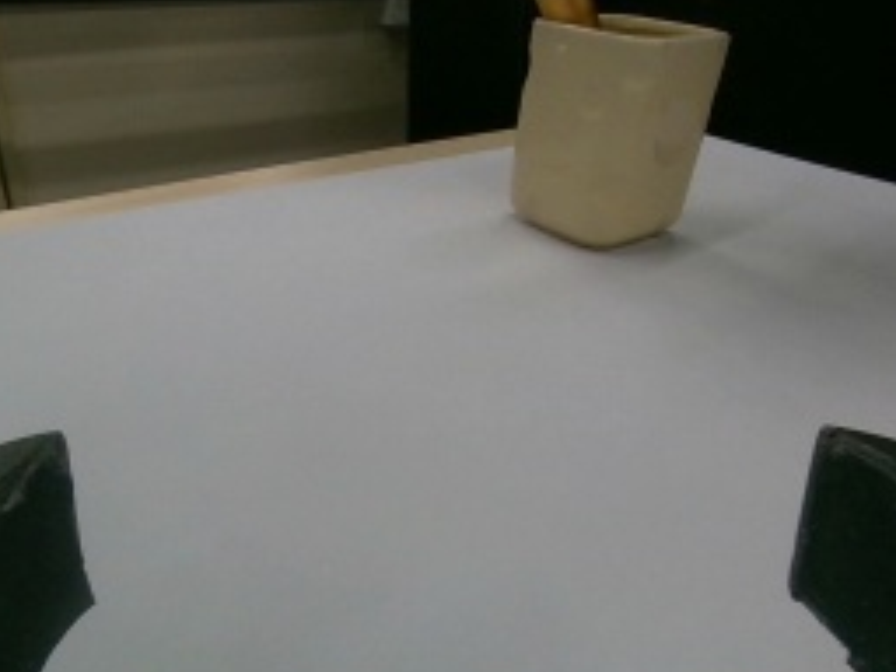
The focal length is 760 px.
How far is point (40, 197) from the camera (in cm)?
146.8
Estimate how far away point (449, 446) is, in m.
0.263
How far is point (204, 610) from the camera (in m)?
0.198
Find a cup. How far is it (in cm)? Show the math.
Pixel: (621, 82)
Opposite edges: (519, 116), (698, 145)
Apparent span = √((698 − 519)² + (145 − 116)²) = 181 px
Actual span ≈ 9.7 cm
Distance = focal length × actual span ÷ apparent span = 760 × 9.7 ÷ 181 = 40.7 cm
